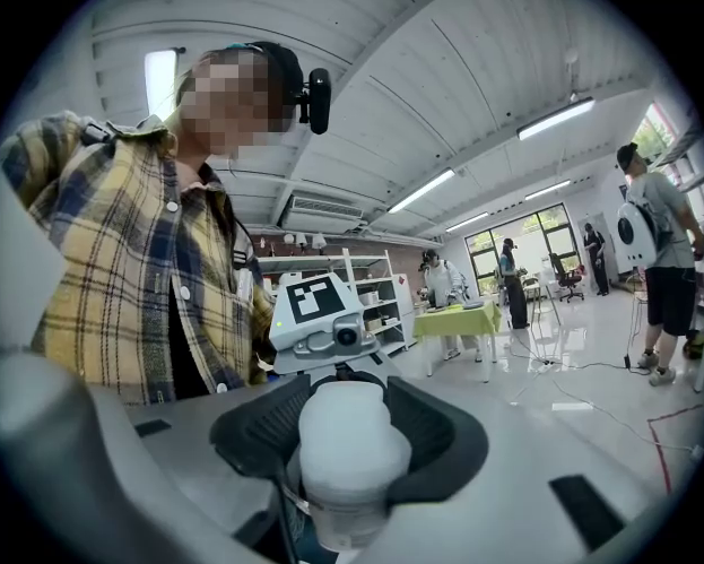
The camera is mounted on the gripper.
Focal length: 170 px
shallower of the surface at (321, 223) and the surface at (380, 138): surface at (380, 138)
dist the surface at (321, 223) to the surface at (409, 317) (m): 2.38
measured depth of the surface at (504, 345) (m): 1.87
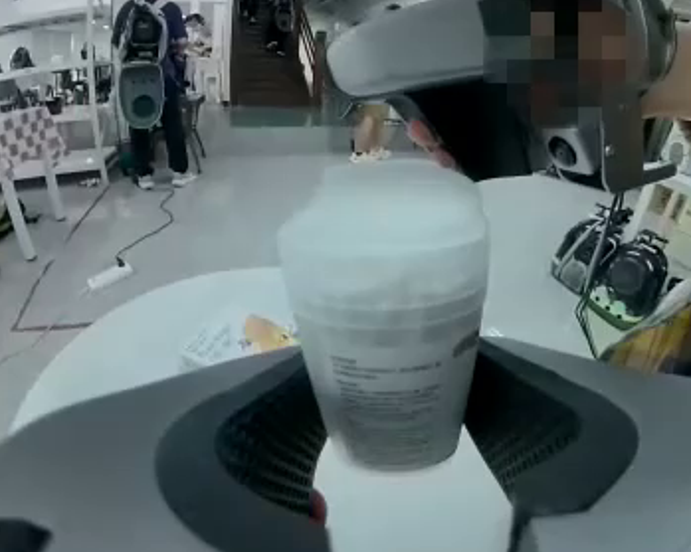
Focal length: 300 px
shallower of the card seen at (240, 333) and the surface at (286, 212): card seen at (240, 333)
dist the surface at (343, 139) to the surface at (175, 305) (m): 3.34
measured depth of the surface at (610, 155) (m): 0.09
